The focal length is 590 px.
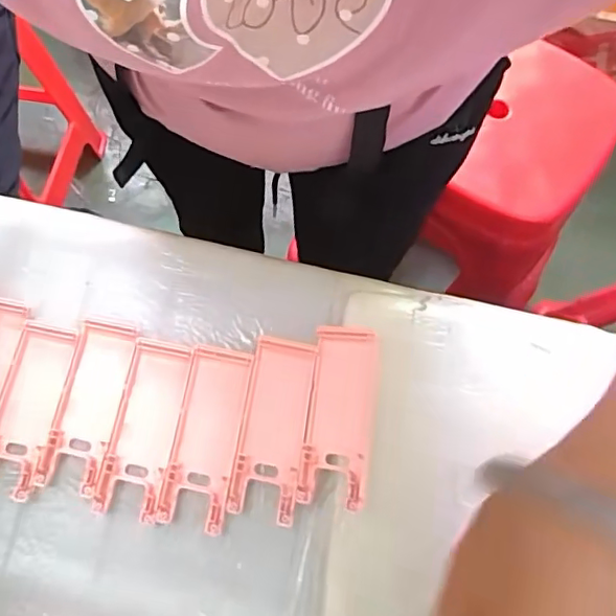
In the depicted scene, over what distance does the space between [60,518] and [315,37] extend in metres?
0.31

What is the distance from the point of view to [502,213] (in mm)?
710

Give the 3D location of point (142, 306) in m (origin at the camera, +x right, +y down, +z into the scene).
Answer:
(-0.114, -0.001, 0.399)

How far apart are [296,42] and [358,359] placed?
0.20m

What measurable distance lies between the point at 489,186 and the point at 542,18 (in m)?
0.49

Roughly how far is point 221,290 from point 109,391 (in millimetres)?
99

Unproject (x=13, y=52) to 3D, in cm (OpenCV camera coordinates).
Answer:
(-39.1, -33.8, 70.3)

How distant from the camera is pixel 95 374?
384 mm

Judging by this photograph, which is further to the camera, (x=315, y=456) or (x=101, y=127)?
(x=101, y=127)

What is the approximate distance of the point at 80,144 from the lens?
45.04 inches

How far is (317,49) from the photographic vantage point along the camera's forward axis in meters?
0.25

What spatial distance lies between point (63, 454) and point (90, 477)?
0.078 feet

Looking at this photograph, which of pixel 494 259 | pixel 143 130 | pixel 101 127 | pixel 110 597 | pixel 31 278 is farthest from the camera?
pixel 101 127

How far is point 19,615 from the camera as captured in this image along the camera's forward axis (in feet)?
1.13

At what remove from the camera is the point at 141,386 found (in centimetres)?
38.3

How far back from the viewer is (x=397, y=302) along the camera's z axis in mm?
418

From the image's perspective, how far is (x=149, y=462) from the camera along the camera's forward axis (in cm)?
37.0

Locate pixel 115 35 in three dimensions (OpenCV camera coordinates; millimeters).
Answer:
(-84, -120, 238)

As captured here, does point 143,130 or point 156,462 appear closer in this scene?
point 156,462

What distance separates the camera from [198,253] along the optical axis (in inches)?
16.23

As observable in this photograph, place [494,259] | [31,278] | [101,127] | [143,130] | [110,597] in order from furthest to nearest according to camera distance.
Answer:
[101,127] → [494,259] → [143,130] → [31,278] → [110,597]

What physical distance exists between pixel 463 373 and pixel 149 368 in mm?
196

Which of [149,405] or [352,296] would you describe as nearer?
[149,405]
